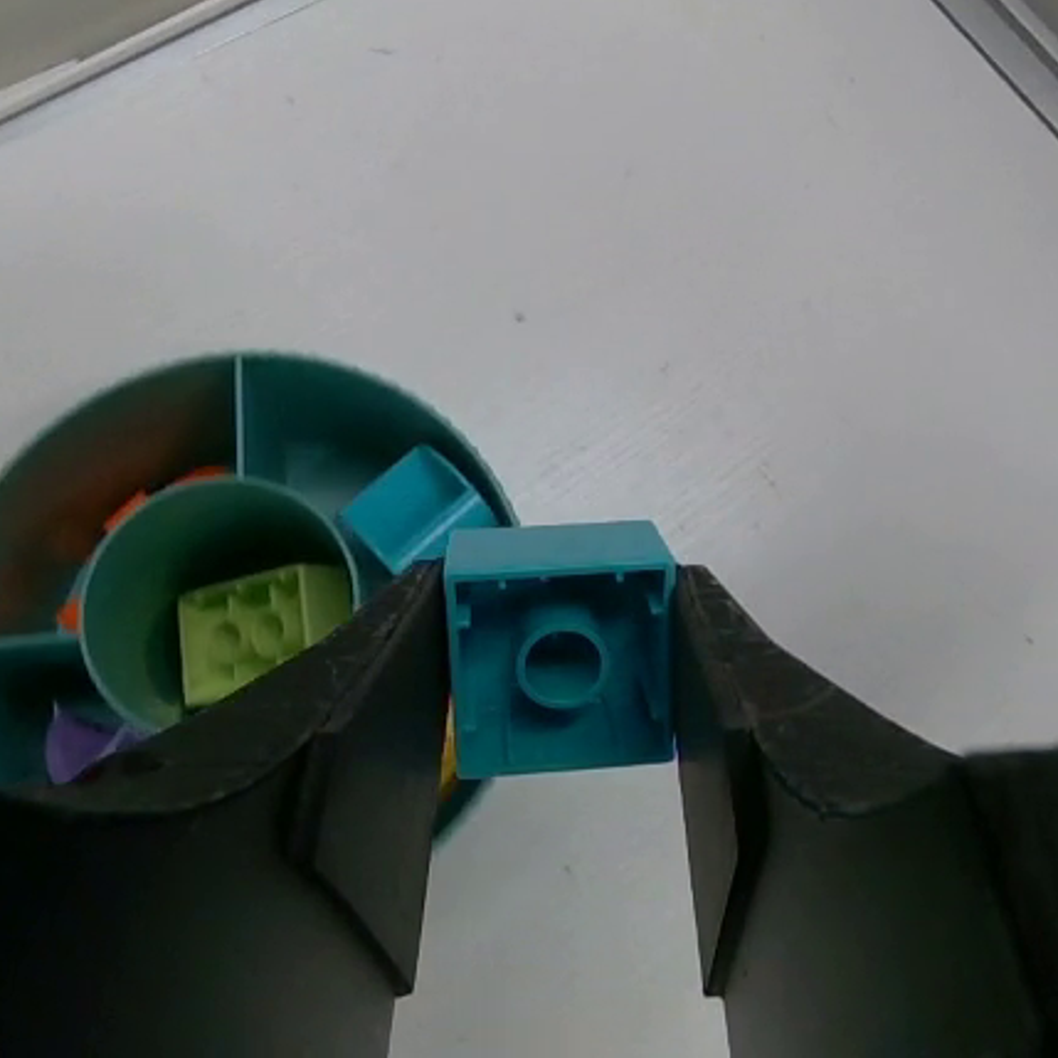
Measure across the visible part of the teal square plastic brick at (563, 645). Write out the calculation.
True size ≈ 3.5 cm
Opposite edges: (558, 527), (569, 771)
Size in the image = √((569 - 558)² + (771 - 527)²) = 244 px
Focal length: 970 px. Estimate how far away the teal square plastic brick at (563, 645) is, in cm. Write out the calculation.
Depth = focal length × true size / size in the image = 970 × 3.5 / 244 = 13.9 cm
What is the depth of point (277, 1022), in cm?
7.3
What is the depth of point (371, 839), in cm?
9.4
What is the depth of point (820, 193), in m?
0.42
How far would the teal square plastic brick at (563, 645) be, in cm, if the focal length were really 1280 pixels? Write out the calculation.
Depth = focal length × true size / size in the image = 1280 × 3.5 / 244 = 18.4 cm
